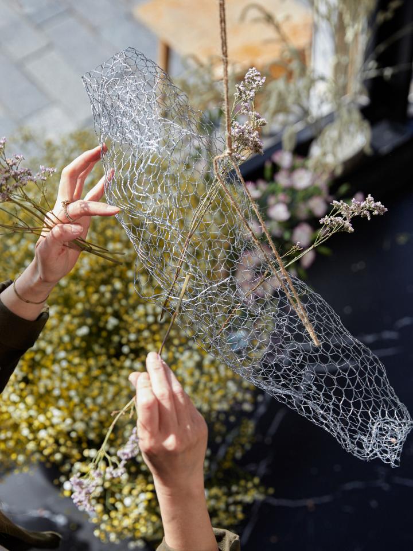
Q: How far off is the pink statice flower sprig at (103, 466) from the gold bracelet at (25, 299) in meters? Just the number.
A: 0.27
